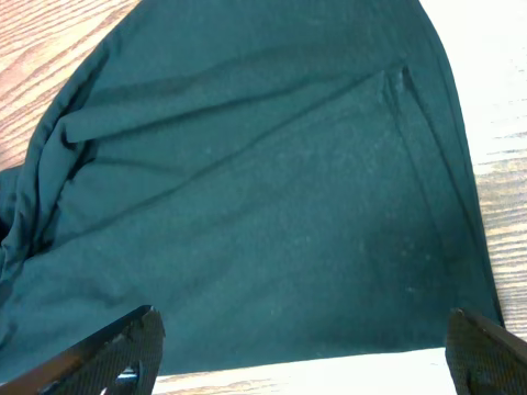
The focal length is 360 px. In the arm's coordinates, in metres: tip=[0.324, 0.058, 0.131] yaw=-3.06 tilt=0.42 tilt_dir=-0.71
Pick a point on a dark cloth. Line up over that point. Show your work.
Dark cloth: pixel (238, 192)
Spot straight below the gripper: (370, 222)
Error right in the picture ≈ -0.095 m
Error up in the picture ≈ 0.016 m
Picture right, in the arm's axes = (cos(yaw), sin(yaw)) = (cos(-3.06), sin(-3.06)) = (-0.997, -0.082)
Picture up, in the arm's axes = (-sin(yaw), cos(yaw)) = (0.082, -0.997)
Move = error right × picture right + error up × picture up = -0.095 × (-0.997, -0.082) + 0.016 × (0.082, -0.997) = (0.096, -0.008) m
Goal = tip + move = (0.324, 0.058) + (0.096, -0.008) = (0.420, 0.050) m
Distance to move = √(0.096² + (-0.008)²) = 0.096 m
Lined up to begin with (within 0.02 m)? 0.096 ≥ 0.02, so no
